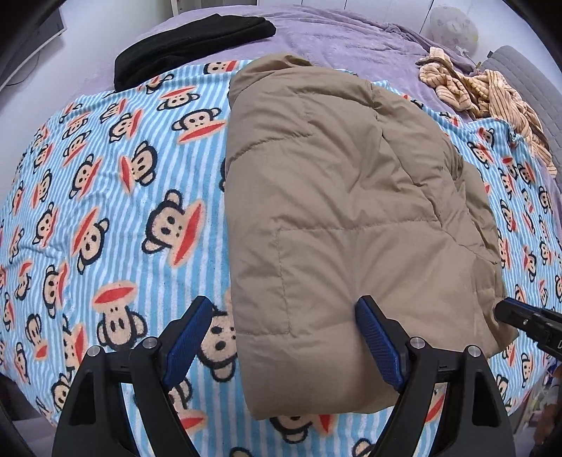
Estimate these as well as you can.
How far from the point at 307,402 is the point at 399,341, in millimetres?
I get 66mm.
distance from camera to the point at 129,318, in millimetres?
172mm.
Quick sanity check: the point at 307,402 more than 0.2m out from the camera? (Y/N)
N
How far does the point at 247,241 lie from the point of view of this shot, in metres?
It's 0.13m away.
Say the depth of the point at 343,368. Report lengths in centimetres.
Roughly 10cm from the viewpoint.
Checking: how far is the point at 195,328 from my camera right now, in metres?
Looks like 0.09m.
